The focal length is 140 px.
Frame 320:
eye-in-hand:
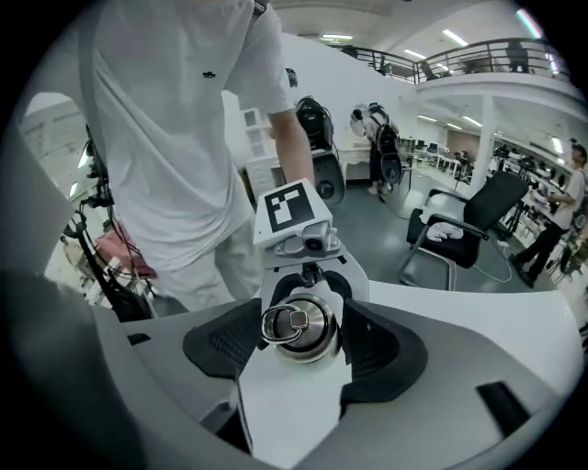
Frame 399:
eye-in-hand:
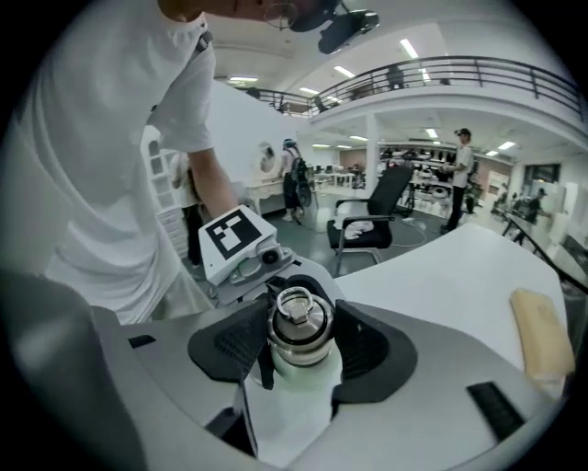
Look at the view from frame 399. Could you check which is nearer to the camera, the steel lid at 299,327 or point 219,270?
The steel lid at 299,327
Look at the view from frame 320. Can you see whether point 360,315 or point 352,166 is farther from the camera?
Point 352,166
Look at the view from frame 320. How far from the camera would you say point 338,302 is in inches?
About 8.7 inches
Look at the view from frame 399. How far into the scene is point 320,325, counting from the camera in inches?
About 3.4 inches
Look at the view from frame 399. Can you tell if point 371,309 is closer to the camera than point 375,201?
Yes
